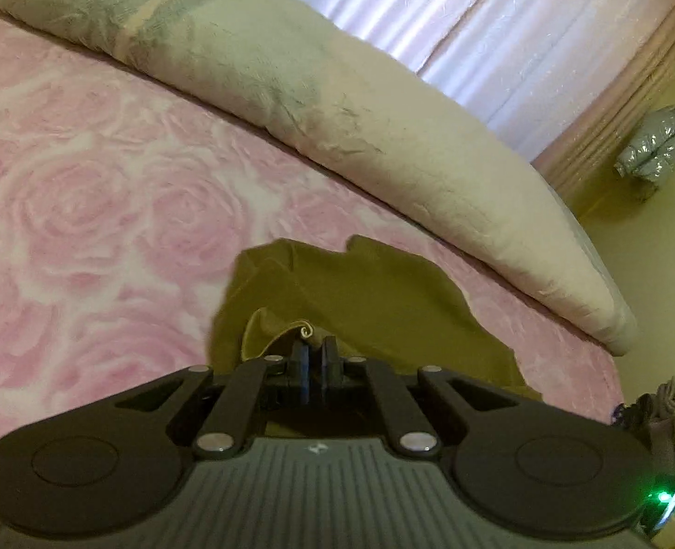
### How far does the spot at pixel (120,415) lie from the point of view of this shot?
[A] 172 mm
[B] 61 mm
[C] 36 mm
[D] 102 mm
B

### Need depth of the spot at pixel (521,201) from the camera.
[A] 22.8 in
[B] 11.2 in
A

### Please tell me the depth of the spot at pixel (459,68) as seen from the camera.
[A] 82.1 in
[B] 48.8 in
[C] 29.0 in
B

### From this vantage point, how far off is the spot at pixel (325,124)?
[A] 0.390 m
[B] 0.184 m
A

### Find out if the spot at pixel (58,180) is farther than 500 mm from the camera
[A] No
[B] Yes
A

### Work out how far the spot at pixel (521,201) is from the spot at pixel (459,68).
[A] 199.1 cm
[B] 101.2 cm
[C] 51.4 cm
B

